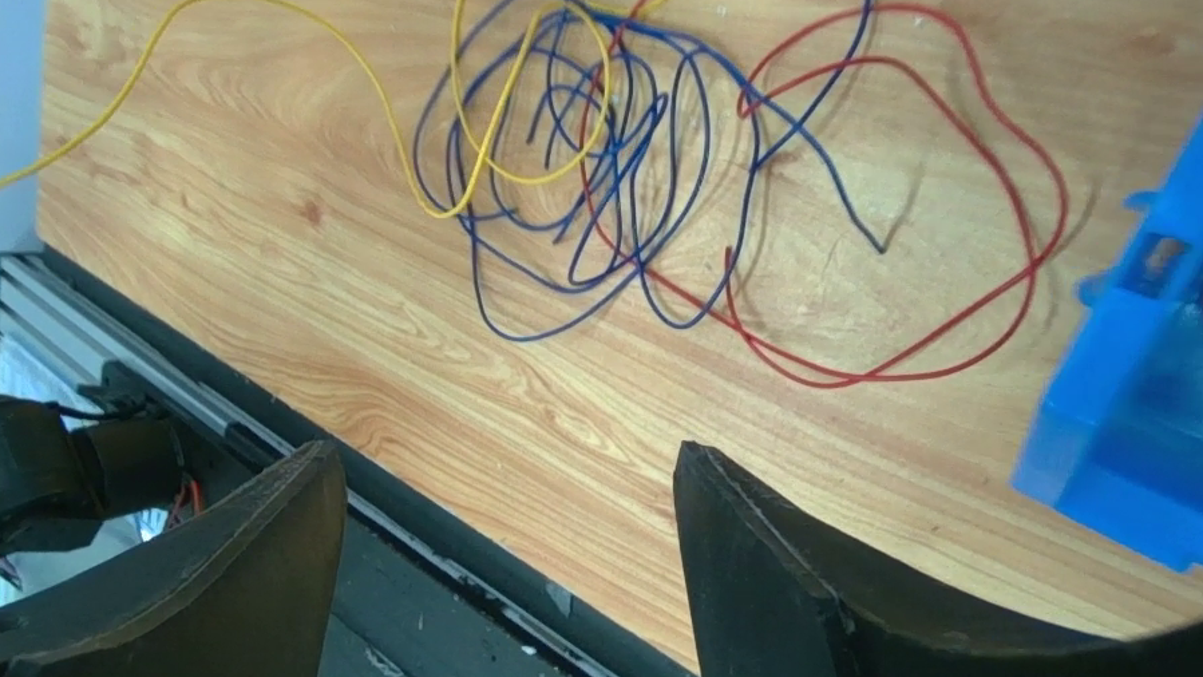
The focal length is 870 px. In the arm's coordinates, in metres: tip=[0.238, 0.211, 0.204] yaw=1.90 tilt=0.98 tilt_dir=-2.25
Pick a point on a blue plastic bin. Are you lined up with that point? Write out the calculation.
Blue plastic bin: pixel (1136, 458)
Going straight down, the gripper lands at: (858, 359)
Gap right in the picture ~ 0.083 m
Gap up in the picture ~ -0.017 m
Picture right, in the arm's axes = (cos(yaw), sin(yaw)) = (cos(1.90), sin(1.90)) = (-0.323, 0.946)
Picture up, in the arm's axes = (-sin(yaw), cos(yaw)) = (-0.946, -0.323)
Move = gap right * picture right + gap up * picture up = 0.083 * (-0.323, 0.946) + (-0.017) * (-0.946, -0.323) = (-0.011, 0.084) m
Goal = tip + move = (0.238, 0.211) + (-0.011, 0.084) = (0.227, 0.295) m
Length of the move = sqrt((-0.011)**2 + 0.084**2) = 0.085 m
Lined up (within 0.02 m)? 0.085 >= 0.02, so no
